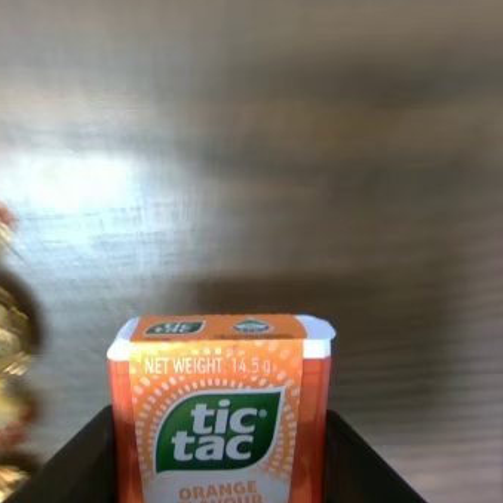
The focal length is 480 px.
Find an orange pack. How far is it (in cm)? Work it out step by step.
Position in the image: (218, 377)
Endpoints: (116, 421), (324, 421)
Apparent span = 324 - 116 = 208 px
True span ≈ 3.4 cm
Depth = focal length × true span / apparent span = 480 × 3.4 / 208 = 7.8 cm
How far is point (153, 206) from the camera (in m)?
0.118
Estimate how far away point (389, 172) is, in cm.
11.6
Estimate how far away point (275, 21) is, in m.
0.111
